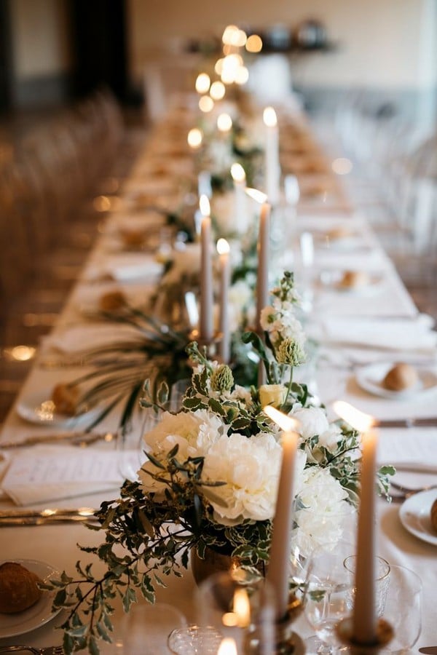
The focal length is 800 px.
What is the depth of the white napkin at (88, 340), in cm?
242.8
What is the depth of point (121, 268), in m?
3.15
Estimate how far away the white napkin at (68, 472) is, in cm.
159.5
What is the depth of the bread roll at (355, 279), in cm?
282.6
